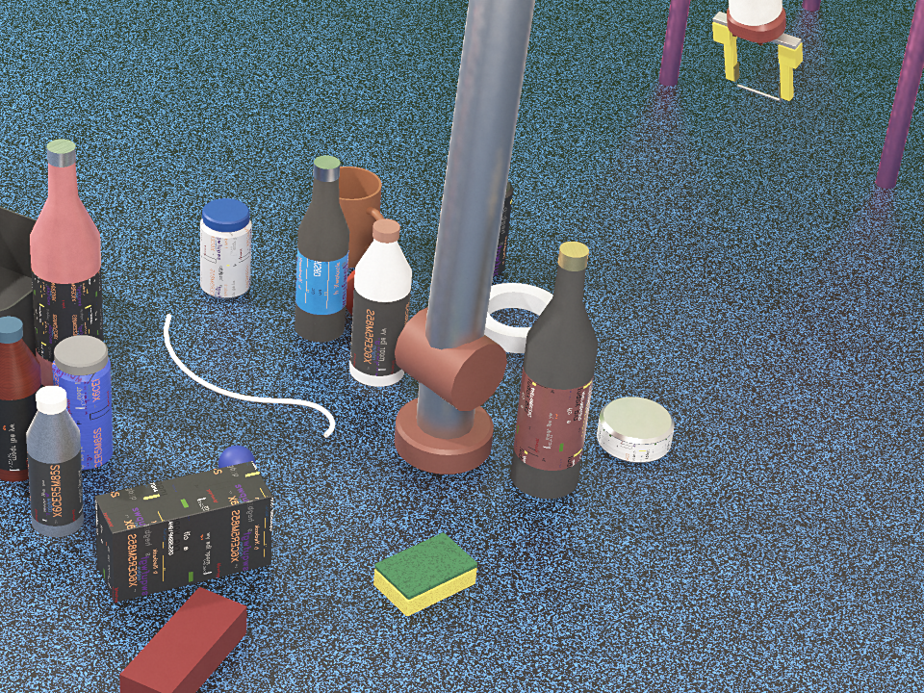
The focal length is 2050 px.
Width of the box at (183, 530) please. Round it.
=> My estimate is 0.1 m.
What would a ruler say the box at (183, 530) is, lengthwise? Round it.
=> Estimated 0.2 m.
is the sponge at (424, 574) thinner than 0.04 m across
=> no
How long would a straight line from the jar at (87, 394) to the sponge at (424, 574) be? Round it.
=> Estimated: 0.4 m.
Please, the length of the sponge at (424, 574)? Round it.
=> 0.1 m or so.
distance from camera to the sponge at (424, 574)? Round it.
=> The sponge at (424, 574) sits about 2.1 m away.
